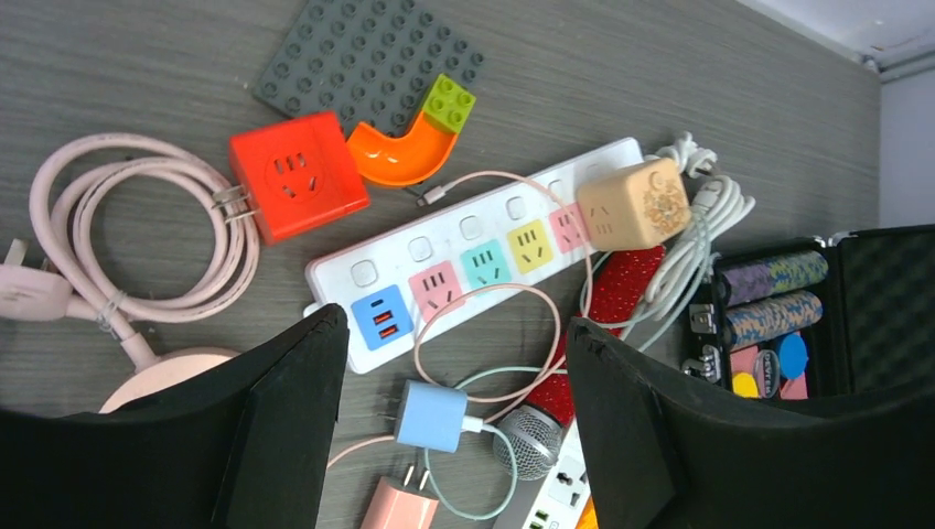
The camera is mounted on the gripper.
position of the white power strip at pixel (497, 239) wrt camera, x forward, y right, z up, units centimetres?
(35.2, 2.2, 1.9)
